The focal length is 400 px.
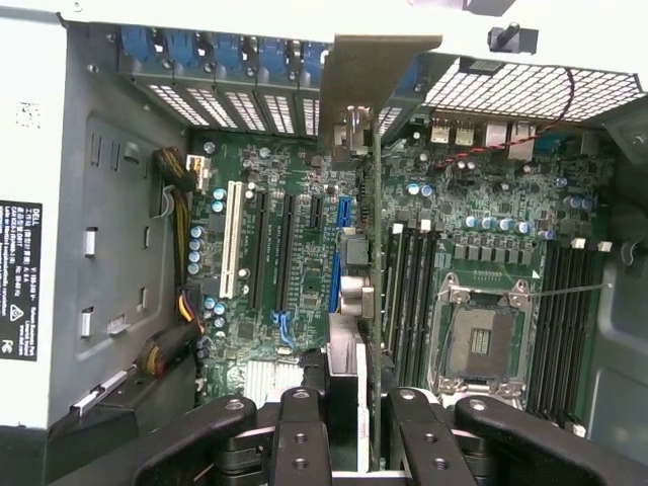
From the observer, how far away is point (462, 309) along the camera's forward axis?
1.006 ft

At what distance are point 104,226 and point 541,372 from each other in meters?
0.321

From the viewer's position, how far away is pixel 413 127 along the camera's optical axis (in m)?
0.294

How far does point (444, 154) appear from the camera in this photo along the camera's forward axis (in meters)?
0.301

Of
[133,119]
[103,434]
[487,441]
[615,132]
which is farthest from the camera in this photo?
[615,132]

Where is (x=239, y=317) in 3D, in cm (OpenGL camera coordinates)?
(-6.4, -5.3, -30.5)

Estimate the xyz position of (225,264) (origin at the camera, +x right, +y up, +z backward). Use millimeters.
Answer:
(-71, -12, -291)

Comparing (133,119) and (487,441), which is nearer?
(487,441)

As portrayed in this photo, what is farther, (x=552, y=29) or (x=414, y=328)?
(x=414, y=328)

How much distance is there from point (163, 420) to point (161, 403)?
1.2cm

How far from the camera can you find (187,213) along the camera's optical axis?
0.289 meters

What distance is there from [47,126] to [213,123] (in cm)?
13.0

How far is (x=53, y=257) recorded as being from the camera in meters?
0.159

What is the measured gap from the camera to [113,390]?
211mm

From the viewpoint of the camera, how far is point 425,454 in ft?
0.260

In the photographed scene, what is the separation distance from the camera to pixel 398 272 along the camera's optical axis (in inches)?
11.85

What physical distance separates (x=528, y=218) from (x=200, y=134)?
25.8 cm

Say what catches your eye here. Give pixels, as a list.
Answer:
- gpu (377, 254)
